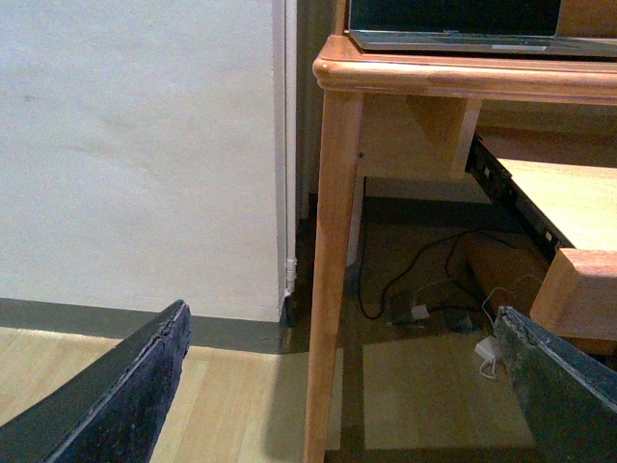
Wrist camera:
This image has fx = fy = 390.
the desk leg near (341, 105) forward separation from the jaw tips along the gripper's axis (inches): 11.9
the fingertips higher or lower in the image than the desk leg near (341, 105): lower
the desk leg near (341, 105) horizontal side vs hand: right
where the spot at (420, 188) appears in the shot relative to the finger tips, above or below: above
